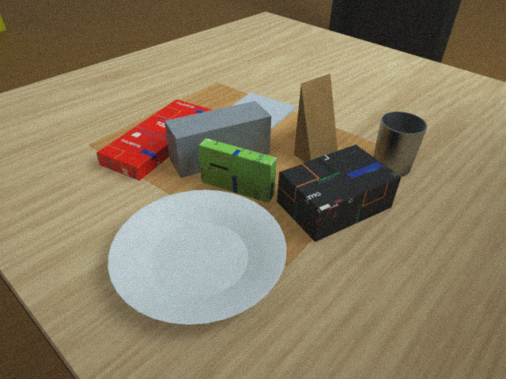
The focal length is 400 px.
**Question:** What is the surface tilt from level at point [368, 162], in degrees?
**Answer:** 0

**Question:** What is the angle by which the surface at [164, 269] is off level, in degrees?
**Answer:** 0

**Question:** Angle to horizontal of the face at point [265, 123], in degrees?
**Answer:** 90

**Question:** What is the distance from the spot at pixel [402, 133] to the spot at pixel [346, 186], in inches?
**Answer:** 4

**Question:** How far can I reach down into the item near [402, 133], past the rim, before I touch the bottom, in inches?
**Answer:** 2

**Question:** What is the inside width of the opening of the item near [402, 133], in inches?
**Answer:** 2

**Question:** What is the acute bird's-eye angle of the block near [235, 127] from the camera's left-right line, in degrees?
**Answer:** 27

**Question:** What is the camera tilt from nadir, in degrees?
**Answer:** 50

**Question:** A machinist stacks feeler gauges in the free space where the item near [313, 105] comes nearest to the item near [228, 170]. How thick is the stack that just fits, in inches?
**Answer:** 3

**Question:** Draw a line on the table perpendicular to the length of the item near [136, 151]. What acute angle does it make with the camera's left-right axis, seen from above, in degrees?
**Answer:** 28

